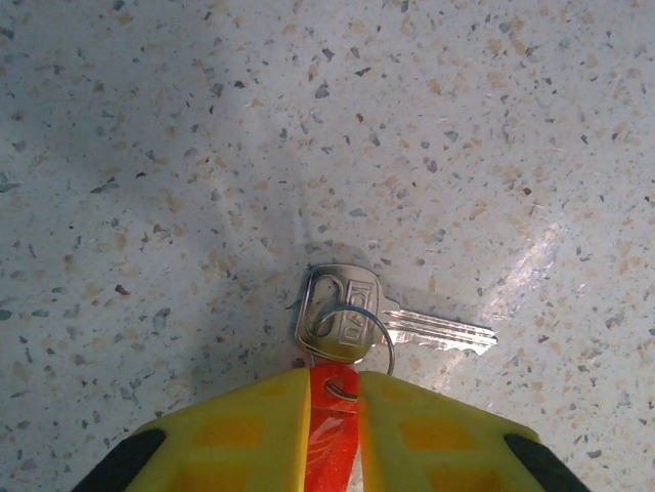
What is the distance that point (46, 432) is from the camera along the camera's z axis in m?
0.098

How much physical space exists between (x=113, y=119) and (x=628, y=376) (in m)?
0.154

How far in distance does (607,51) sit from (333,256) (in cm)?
9.4

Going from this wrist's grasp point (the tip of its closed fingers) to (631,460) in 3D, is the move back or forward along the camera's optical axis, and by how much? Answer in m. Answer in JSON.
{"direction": "forward", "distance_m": 0.017}

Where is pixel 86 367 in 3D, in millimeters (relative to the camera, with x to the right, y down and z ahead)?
(-60, 30, 99)

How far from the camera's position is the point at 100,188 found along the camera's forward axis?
9.8 cm

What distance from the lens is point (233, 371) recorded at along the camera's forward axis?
101mm

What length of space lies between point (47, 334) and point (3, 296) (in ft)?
0.046

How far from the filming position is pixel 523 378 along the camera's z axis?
0.353 ft

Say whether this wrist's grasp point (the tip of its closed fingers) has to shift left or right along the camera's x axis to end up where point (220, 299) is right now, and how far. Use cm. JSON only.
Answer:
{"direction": "left", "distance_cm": 2.8}

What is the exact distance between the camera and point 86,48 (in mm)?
97

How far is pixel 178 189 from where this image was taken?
0.327 ft

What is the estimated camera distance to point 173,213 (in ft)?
0.327

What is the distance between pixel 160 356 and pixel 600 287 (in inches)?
4.69

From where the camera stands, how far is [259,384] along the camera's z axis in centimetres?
8.1

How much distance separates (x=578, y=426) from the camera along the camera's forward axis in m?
0.109

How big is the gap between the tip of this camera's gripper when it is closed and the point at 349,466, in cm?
2.4

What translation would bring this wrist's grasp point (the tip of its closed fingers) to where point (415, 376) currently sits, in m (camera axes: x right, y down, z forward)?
(0.022, 0.000, 0.012)

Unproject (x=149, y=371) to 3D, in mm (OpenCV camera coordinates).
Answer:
(-45, 32, 100)

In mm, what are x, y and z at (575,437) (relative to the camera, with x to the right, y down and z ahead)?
(69, 53, 109)

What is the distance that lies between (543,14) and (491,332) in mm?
87

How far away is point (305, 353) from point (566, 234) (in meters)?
0.077
